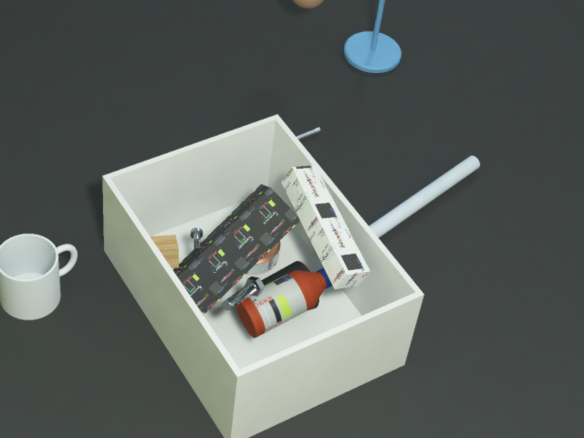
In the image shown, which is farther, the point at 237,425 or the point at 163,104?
the point at 163,104

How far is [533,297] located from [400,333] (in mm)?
299

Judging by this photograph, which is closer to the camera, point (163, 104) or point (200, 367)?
point (200, 367)

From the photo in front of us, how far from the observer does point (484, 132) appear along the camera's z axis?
7.452ft

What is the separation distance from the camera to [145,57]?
2.318 meters

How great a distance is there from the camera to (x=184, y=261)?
1923 mm

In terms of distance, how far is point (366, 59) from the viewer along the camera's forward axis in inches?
92.51

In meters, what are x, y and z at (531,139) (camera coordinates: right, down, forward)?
(0.423, -0.141, 2.272)

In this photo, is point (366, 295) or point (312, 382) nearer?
point (312, 382)

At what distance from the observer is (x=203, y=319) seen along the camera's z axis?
1.728m

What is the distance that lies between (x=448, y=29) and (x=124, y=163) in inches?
27.94

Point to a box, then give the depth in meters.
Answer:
[325, 227], 1.847 meters

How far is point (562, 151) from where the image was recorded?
7.407 feet

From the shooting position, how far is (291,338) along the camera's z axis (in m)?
1.929

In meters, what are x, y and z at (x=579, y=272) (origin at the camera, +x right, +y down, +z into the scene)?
(0.465, 0.086, 2.075)

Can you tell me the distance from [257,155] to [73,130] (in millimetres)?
349

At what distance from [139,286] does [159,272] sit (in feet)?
0.387

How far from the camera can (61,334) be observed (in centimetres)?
189.7

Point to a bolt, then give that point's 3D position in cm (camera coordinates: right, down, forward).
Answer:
(248,291), at (-6.1, 10.2, 181.1)
